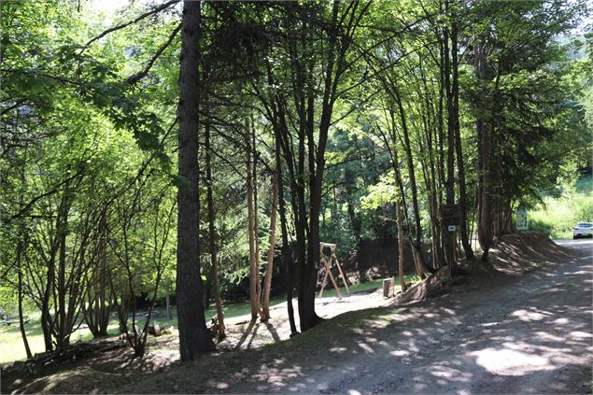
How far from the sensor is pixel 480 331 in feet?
25.9

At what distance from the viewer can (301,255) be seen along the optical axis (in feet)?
35.5

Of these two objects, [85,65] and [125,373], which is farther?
[125,373]

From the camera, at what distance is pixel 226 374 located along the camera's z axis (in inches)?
261

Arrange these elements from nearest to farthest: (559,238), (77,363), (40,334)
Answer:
(77,363)
(40,334)
(559,238)

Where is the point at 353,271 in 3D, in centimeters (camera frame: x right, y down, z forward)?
(446, 578, 3766)

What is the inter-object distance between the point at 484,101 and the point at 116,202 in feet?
34.5

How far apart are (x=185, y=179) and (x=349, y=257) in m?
32.8

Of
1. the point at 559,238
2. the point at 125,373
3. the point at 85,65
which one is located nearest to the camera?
the point at 85,65

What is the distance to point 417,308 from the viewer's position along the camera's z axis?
10.4 metres

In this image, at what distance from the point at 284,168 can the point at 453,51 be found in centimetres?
600

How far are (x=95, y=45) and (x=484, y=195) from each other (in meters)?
13.4

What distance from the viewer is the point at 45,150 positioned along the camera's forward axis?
1216cm

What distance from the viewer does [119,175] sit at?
1277 centimetres

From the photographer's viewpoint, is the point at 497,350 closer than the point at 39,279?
Yes

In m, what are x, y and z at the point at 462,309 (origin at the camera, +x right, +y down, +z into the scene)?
(3.44, 2.32, 9.95)

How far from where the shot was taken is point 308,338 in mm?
8609

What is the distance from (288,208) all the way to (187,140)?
6804 millimetres

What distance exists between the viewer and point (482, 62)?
15477mm

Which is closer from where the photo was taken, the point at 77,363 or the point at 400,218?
the point at 77,363

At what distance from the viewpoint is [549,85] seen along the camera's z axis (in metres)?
15.7

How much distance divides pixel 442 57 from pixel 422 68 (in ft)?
5.13

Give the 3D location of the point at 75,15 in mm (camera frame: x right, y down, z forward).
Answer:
(-5556, -4571, 12062)
